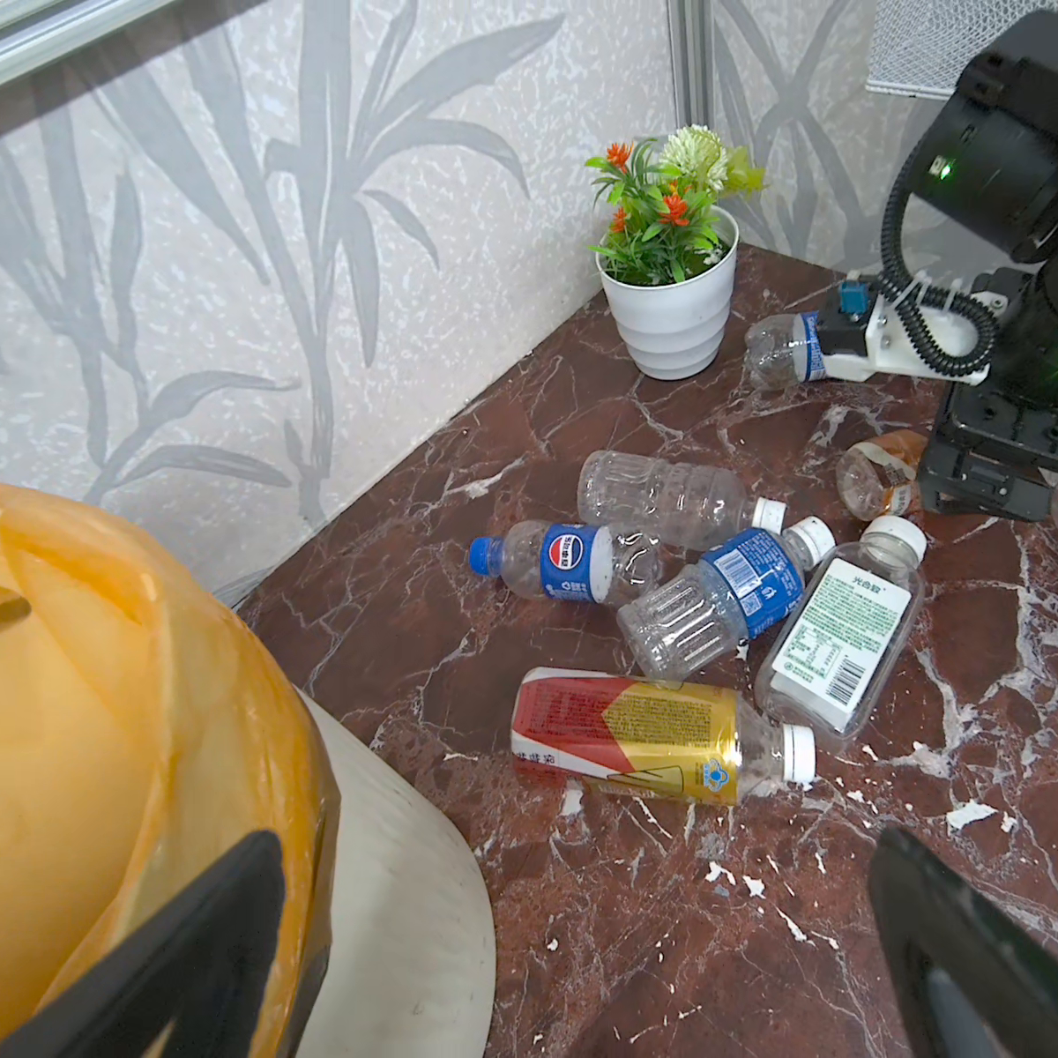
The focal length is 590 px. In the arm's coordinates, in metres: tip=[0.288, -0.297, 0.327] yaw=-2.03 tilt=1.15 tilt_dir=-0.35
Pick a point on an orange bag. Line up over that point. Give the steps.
Orange bag: at (18, 729)
Where the gripper would land: (697, 986)
Error right in the image: about -0.298 m
Error up in the image: about 0.089 m
Image right, in the arm's axes = (cos(yaw), sin(yaw)) = (cos(-2.03), sin(-2.03)) = (-0.443, -0.896)
Image up, in the arm's axes = (-sin(yaw), cos(yaw)) = (0.896, -0.443)
Move = error right * image right + error up * image up = -0.298 * (-0.443, -0.896) + 0.089 * (0.896, -0.443) = (0.212, 0.228) m
New position = tip + move = (0.288, -0.297) + (0.212, 0.228) = (0.500, -0.069) m
Distance to move = sqrt(0.212^2 + 0.228^2) = 0.311 m
Lined up to begin with (within 0.02 m)? 0.311 >= 0.02, so no
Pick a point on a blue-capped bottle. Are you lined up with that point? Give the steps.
Blue-capped bottle: at (582, 563)
Where the gripper would land: (697, 986)
Error right in the image: about -0.051 m
Error up in the image: about 0.240 m
Image right, in the arm's axes = (cos(yaw), sin(yaw)) = (cos(-2.03), sin(-2.03)) = (-0.443, -0.896)
Image up, in the arm's axes = (-sin(yaw), cos(yaw)) = (0.896, -0.443)
Move = error right * image right + error up * image up = -0.051 * (-0.443, -0.896) + 0.240 * (0.896, -0.443) = (0.238, -0.061) m
New position = tip + move = (0.288, -0.297) + (0.238, -0.061) = (0.526, -0.358) m
Distance to move = sqrt(0.238^2 + (-0.061)^2) = 0.246 m
Lined up (within 0.02 m)? 0.246 >= 0.02, so no
